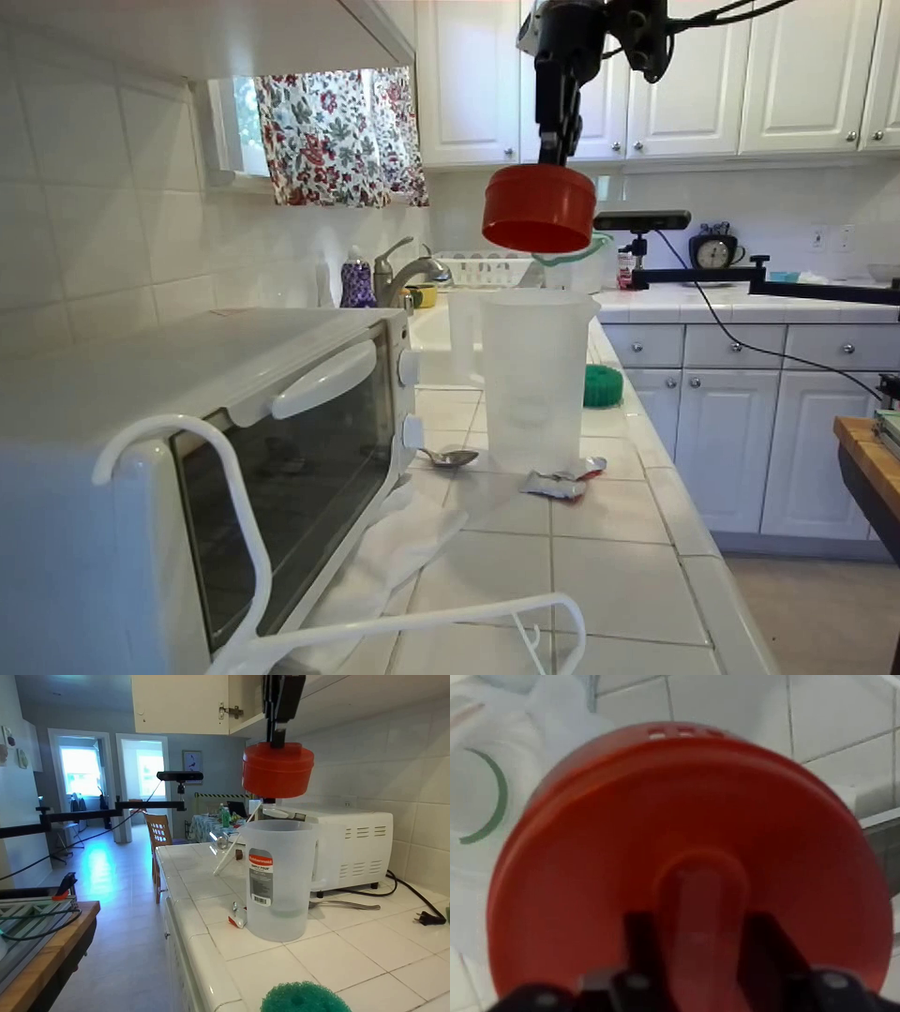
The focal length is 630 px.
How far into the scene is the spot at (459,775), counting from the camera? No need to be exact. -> 45 cm.
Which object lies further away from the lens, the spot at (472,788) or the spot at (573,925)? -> The spot at (472,788).
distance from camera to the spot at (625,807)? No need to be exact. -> 16 cm.
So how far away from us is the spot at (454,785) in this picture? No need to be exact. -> 45 cm.
